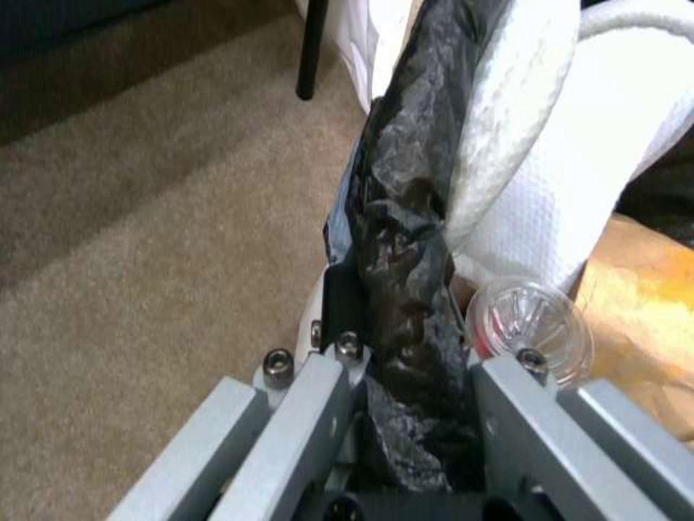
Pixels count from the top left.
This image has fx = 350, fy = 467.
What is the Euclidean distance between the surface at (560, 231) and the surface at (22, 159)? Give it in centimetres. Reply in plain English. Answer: The real-world distance between the surface at (560, 231) and the surface at (22, 159) is approximately 50.8 cm.
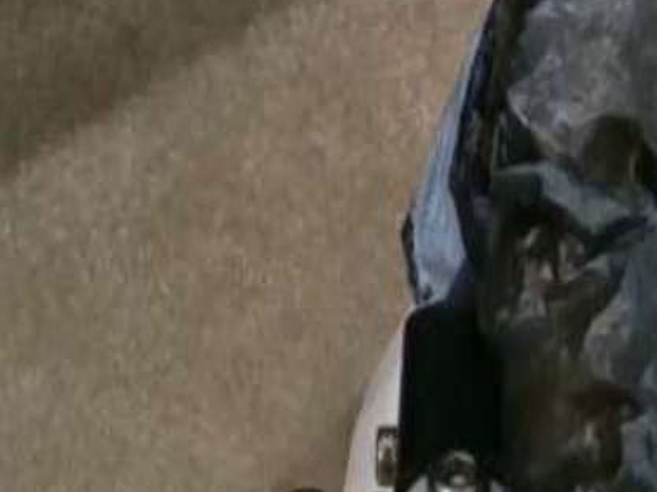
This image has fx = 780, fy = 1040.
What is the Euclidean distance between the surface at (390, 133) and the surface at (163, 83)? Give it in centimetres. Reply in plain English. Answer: The real-world distance between the surface at (390, 133) and the surface at (163, 83) is approximately 12.4 cm.
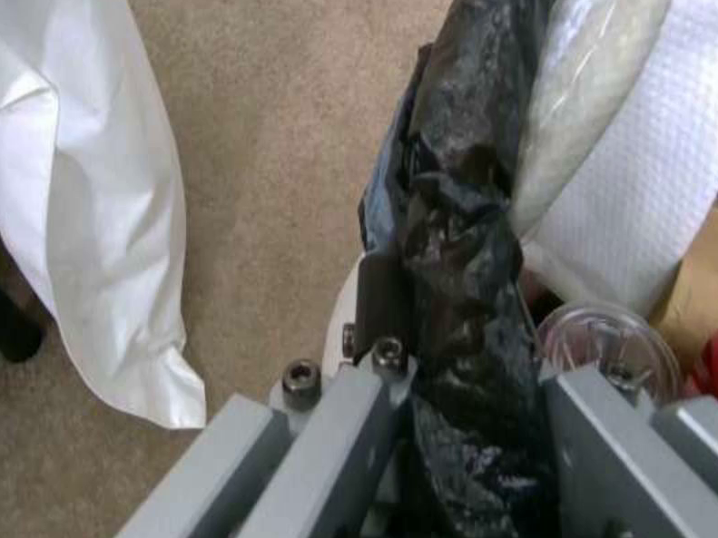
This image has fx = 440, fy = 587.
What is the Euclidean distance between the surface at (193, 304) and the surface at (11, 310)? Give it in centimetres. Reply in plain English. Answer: The real-world distance between the surface at (193, 304) and the surface at (11, 310) is approximately 12.6 cm.
